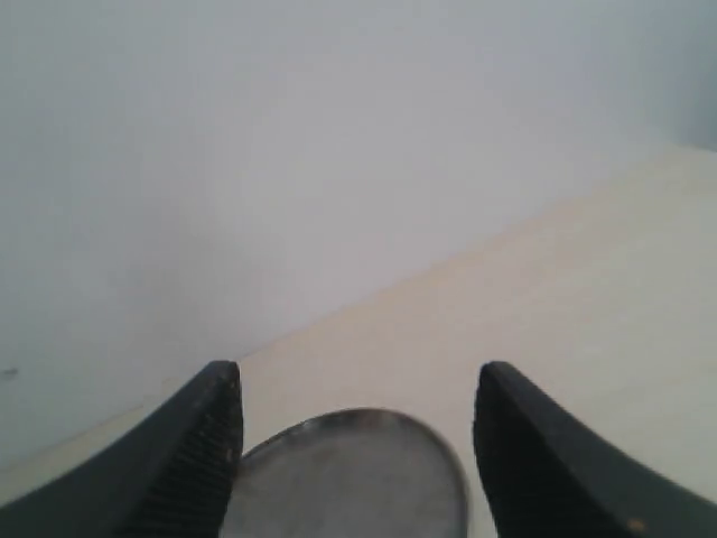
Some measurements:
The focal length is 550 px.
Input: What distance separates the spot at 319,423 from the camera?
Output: ~50.8 cm.
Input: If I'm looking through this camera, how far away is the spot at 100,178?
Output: ~63.6 cm.
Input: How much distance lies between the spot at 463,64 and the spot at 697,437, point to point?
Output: ~44.8 cm.
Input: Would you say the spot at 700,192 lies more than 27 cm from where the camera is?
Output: Yes.
